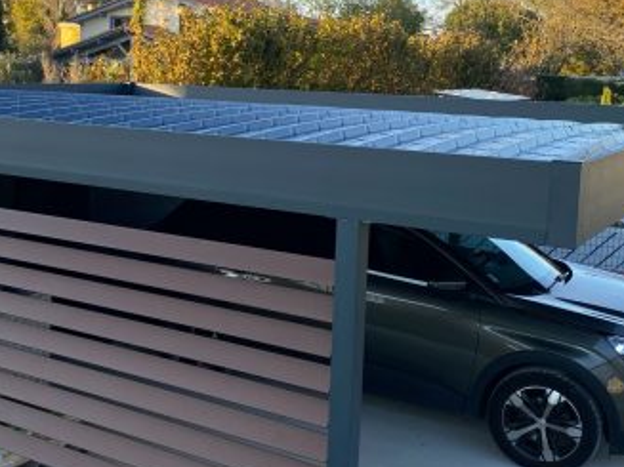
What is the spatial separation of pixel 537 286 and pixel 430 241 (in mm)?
797

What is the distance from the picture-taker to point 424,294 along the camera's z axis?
6.16 m

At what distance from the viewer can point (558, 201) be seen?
3.18 metres

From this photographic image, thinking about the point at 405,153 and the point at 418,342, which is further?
the point at 418,342

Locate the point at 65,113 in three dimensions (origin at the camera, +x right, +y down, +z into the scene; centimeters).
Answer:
(-159, -78, 559)

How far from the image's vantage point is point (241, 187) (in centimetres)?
383

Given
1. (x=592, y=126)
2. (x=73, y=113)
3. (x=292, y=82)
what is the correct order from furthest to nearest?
(x=292, y=82) > (x=592, y=126) > (x=73, y=113)

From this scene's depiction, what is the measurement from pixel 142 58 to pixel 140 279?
10127 mm

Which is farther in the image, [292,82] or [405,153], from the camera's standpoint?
[292,82]

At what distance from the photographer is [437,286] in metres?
6.15

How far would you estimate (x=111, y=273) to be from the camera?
14.6 ft

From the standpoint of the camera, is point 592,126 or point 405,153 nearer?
point 405,153

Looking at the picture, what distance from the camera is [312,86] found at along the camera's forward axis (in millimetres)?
15073

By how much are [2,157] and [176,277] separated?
1.15 m

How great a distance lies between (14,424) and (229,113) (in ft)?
8.25

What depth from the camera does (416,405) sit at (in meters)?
6.55

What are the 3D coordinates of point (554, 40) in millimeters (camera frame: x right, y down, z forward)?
(8325, -6680, 31563)

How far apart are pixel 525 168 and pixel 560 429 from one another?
317cm

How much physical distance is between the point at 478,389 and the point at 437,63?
50.3 feet

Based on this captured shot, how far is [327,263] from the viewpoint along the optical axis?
387 centimetres

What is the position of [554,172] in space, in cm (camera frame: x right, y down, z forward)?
(83, -21, 318)

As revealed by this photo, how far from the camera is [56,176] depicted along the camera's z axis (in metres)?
4.33

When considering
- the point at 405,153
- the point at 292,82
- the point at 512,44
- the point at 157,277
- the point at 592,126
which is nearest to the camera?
the point at 405,153
